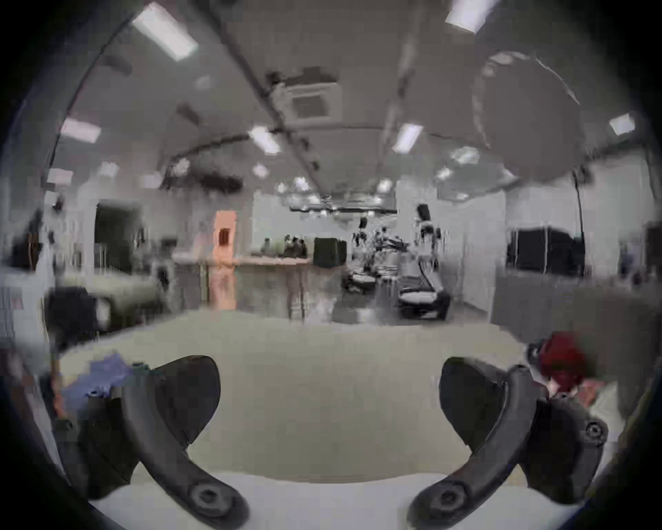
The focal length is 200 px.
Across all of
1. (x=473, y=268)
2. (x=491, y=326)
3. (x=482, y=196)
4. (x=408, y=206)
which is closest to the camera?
(x=491, y=326)

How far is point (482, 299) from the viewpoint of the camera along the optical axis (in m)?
2.349

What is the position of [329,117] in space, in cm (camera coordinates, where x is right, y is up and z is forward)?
(-3.0, 264.6, 286.7)

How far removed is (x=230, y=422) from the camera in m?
0.343

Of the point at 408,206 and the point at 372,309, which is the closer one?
the point at 372,309

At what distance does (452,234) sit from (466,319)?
186.6 centimetres

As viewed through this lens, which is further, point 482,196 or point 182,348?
point 482,196

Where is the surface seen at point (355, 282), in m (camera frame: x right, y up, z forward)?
(0.486, -0.346, 3.841)

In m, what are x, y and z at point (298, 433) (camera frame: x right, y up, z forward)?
(-0.077, -0.391, 0.340)

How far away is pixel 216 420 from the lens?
0.338 m

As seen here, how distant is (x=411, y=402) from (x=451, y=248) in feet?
11.974

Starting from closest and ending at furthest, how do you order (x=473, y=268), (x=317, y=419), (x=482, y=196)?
(x=317, y=419) < (x=482, y=196) < (x=473, y=268)

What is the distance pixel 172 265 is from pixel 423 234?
333.1cm

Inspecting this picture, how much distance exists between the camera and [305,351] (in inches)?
30.12

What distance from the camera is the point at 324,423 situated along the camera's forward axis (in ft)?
1.236

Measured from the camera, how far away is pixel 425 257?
2398 mm

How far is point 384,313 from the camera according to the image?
2614mm

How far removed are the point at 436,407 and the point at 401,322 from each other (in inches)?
76.18

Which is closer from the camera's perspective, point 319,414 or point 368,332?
point 319,414

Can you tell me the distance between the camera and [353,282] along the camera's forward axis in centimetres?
385.9

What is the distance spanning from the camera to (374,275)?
3.992 metres

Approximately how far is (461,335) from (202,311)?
1.650m

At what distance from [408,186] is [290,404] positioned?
6.173 metres
